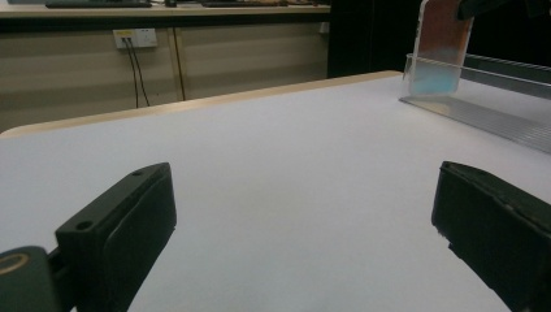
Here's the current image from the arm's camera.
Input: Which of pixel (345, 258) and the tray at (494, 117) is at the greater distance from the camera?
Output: The tray at (494, 117)
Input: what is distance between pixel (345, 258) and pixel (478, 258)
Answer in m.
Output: 0.127 m
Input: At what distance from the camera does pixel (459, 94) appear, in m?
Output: 0.386 m
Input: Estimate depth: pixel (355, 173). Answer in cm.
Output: 28.3 cm
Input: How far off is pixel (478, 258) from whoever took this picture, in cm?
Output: 7.5 cm
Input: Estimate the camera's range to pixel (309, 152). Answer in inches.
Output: 12.4 in
